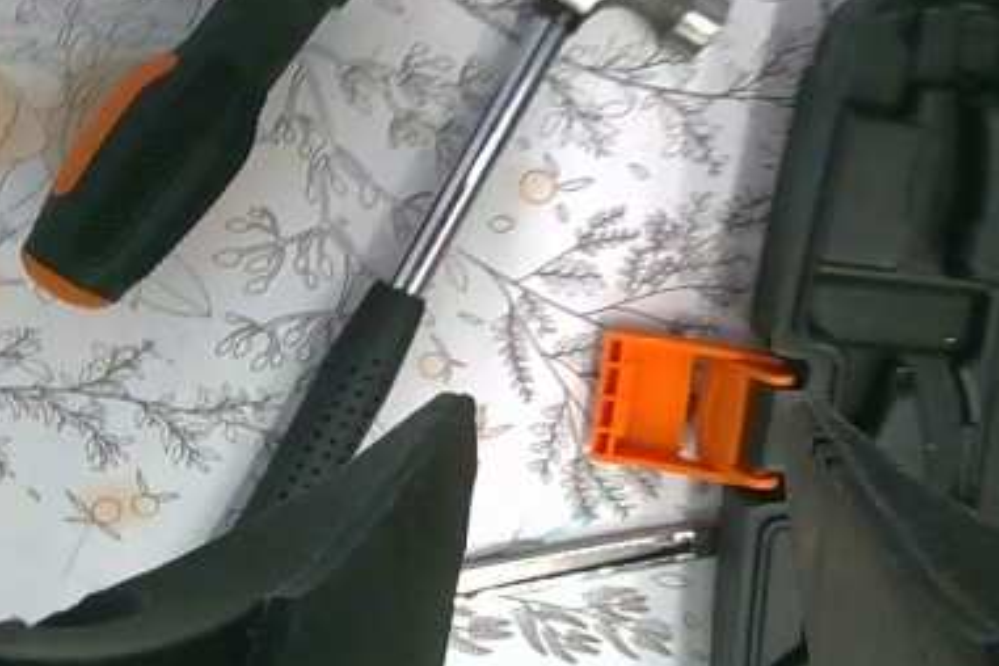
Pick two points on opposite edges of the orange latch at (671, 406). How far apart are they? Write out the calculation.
Real span ~ 4.1 cm
Edges: (599, 395), (749, 419)
Span in the image = sqrt((749 - 599)**2 + (419 - 395)**2) = 152 px
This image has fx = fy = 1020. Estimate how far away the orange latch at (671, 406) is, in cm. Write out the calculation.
Depth = focal length * real span / span in the image = 1020 * 4.1 / 152 = 27.5 cm
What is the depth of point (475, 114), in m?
0.261
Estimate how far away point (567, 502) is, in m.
0.286
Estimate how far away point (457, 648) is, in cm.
28.5
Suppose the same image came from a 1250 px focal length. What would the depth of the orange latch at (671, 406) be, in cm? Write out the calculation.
Depth = focal length * real span / span in the image = 1250 * 4.1 / 152 = 33.7 cm
